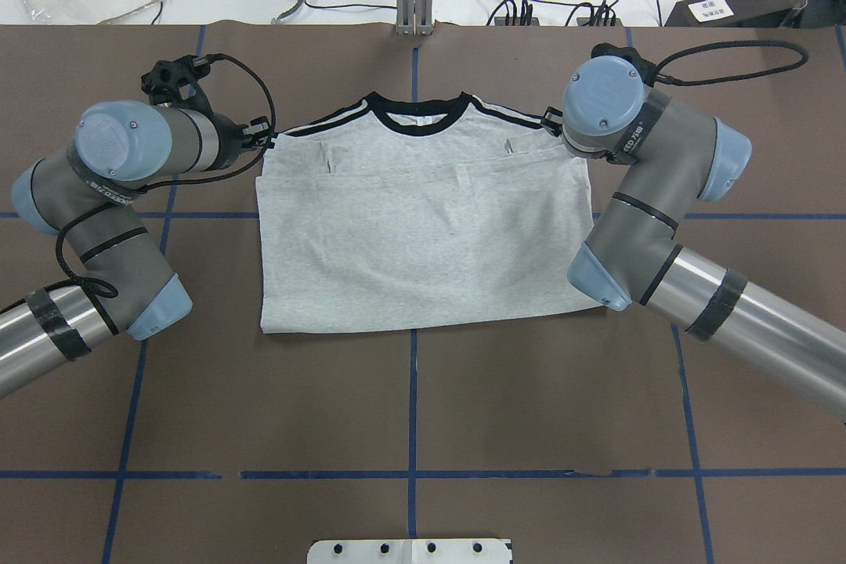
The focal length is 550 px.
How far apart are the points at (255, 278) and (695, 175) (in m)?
0.628
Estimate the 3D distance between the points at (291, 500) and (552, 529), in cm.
35.3
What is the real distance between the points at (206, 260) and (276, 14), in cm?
63.0
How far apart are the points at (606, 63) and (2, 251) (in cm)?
92.2
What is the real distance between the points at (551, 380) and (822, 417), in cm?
39.3
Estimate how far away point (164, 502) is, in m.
0.740
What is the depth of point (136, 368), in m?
0.804
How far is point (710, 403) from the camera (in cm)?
79.4
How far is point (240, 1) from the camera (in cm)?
119.9
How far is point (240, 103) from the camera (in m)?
0.974
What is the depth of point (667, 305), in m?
0.562
